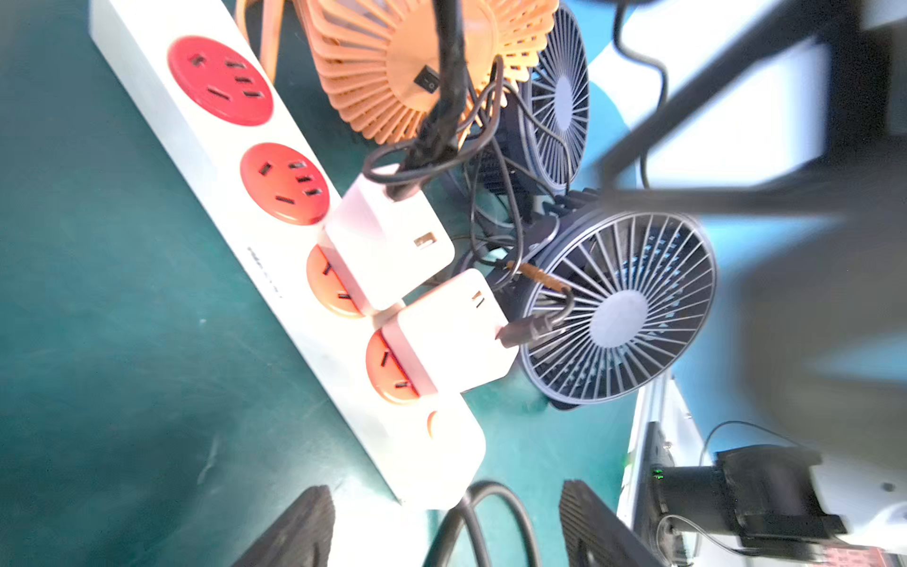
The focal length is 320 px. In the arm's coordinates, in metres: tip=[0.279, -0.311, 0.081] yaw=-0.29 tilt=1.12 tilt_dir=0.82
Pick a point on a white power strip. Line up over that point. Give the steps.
White power strip: at (426, 465)
Going straight down, the gripper lands at: (345, 470)
Offset right in the picture: about 0.023 m
Offset up in the picture: about 0.001 m
Picture right, in the arm's axes = (cos(yaw), sin(yaw)) = (cos(-0.29), sin(-0.29)) = (0.958, -0.286)
Picture up, in the arm's axes = (-sin(yaw), cos(yaw)) = (0.286, 0.958)
Move = offset right * picture right + offset up * picture up = 0.023 * (0.958, -0.286) + 0.001 * (0.286, 0.958) = (0.022, -0.006) m
Goal = tip + move = (0.279, -0.311) + (0.022, -0.006) = (0.301, -0.317) m
Distance to move = sqrt(0.022^2 + (-0.006)^2) = 0.023 m
Lined up to begin with (within 0.02 m)? 0.023 >= 0.02, so no
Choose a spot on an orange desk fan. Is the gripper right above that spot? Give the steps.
Orange desk fan: at (373, 40)
Going straight down, the gripper lands at: (345, 470)
Offset right in the picture: about -0.047 m, ignoring height (the point only appears right of the landing spot because of the viewpoint)
Offset up in the picture: about 0.153 m
Picture right, in the arm's axes = (cos(yaw), sin(yaw)) = (cos(-0.29), sin(-0.29)) = (0.958, -0.286)
Picture up, in the arm's axes = (-sin(yaw), cos(yaw)) = (0.286, 0.958)
Move = offset right * picture right + offset up * picture up = -0.047 * (0.958, -0.286) + 0.153 * (0.286, 0.958) = (-0.001, 0.160) m
Goal = tip + move = (0.279, -0.311) + (-0.001, 0.160) = (0.278, -0.151) m
Distance to move = sqrt((-0.001)^2 + 0.160^2) = 0.160 m
Lined up (within 0.02 m)? 0.160 >= 0.02, so no
